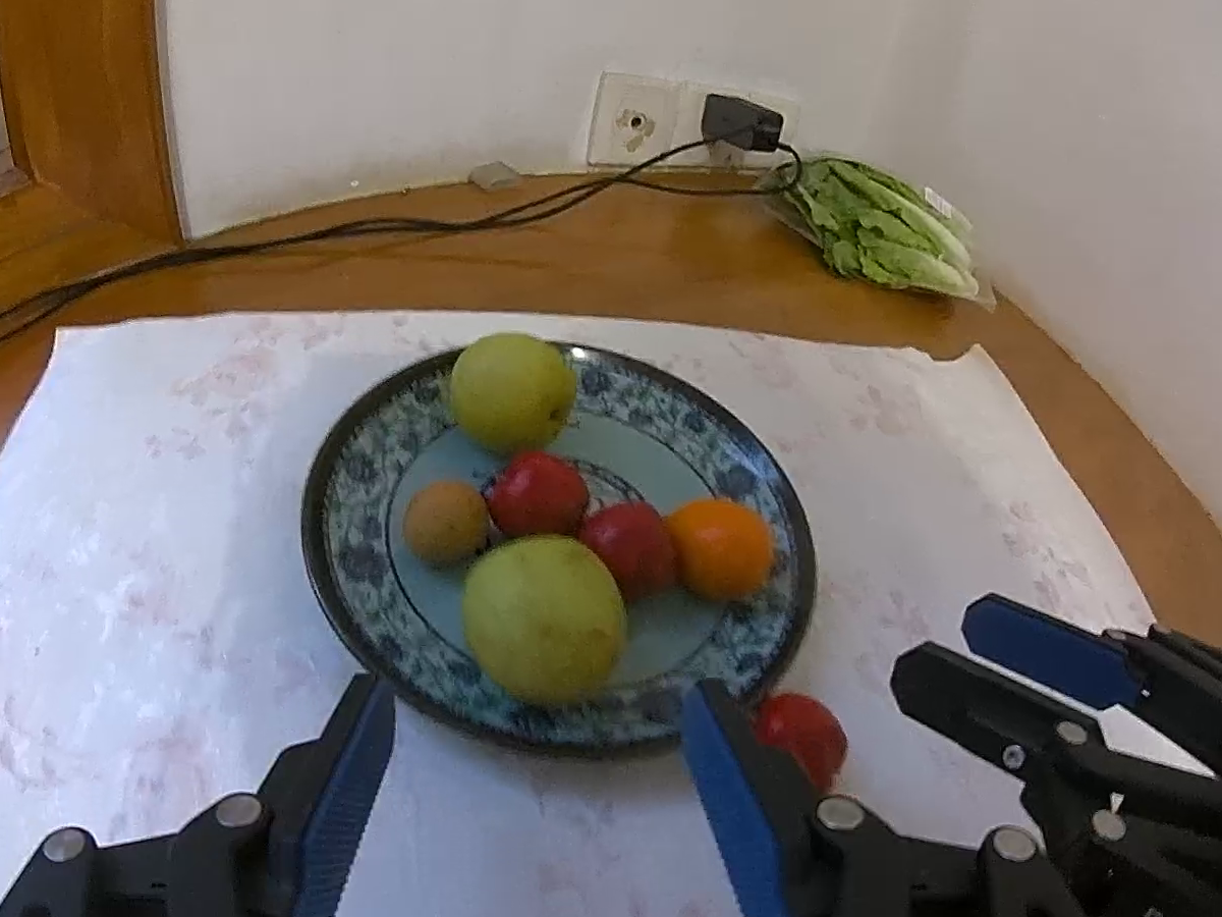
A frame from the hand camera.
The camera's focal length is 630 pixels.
Question: How far are the green pear at pixel column 546, row 615 and the orange at pixel column 726, row 546 from each other? Give it in mm.
Answer: 71 mm.

Question: closer to camera: the blue-patterned plate or the green pear at pixel column 546, row 615?
Answer: The green pear.

Question: Give me the range from the camera to the red fruit at pixel column 630, row 537. Give it in mm.
Answer: 186 mm.

Question: The green pear at pixel column 546, row 615 — how wide is it in reality? Give it in mm.
Answer: 41 mm.

Question: Checking: how far is the orange at pixel column 726, row 546 from my camera right now? Give it in mm.
Answer: 189 mm.

